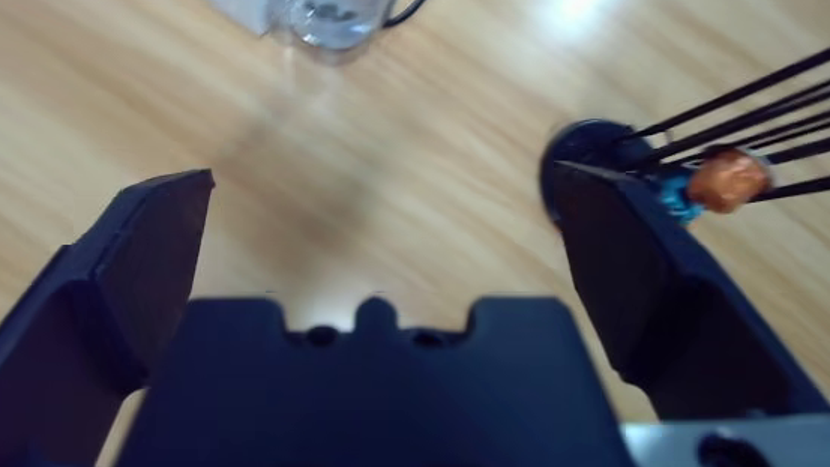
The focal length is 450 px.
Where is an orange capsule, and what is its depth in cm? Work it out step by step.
Pixel: (733, 176)
Edges: (712, 157), (742, 203)
Size in pixels = sqrt((742 - 712)^2 + (203 - 157)^2) = 55 px
Real size: about 2.8 cm
Depth = focal length * real size / size in pixels = 450 * 2.8 / 55 = 22.9 cm
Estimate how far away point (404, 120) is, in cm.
34.1
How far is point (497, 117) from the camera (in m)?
0.35
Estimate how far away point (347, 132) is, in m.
0.33
